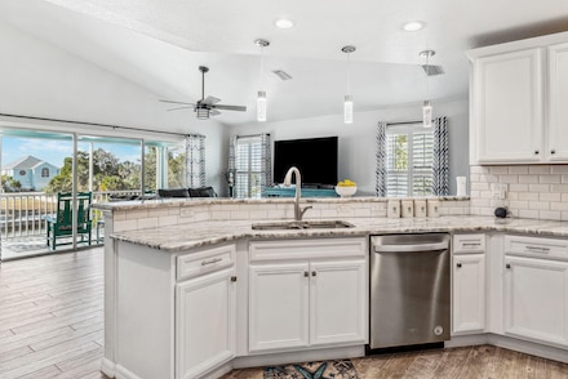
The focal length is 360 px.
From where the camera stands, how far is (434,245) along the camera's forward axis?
244 cm

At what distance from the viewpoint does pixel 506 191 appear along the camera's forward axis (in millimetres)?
2948

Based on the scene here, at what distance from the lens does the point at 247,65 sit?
5.54 m

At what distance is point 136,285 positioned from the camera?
2182mm

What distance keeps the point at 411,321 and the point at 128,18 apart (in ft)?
9.81

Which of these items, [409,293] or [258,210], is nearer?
[409,293]

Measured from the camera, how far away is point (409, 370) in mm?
2318

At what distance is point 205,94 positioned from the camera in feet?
23.6

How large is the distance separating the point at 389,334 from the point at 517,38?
2.53 metres

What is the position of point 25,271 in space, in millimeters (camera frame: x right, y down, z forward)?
(-3400, 1067, 5154)

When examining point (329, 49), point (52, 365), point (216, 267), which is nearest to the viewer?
point (216, 267)

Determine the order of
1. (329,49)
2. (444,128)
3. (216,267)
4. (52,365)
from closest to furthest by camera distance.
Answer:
(216,267) < (52,365) < (329,49) < (444,128)

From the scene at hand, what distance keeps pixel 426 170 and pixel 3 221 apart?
279 inches

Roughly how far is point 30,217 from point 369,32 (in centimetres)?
634

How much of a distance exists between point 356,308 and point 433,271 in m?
0.59

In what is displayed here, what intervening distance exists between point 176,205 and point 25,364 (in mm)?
1423

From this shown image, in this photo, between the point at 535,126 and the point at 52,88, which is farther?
the point at 52,88

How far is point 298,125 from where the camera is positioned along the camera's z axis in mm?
8056

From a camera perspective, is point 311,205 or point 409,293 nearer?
point 409,293

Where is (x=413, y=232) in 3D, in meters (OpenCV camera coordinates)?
(0.91, 0.30, 2.45)

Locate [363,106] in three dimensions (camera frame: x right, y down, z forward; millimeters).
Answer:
(1528, -1590, 6632)

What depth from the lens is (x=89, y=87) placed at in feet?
21.5

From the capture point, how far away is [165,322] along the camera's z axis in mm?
2007
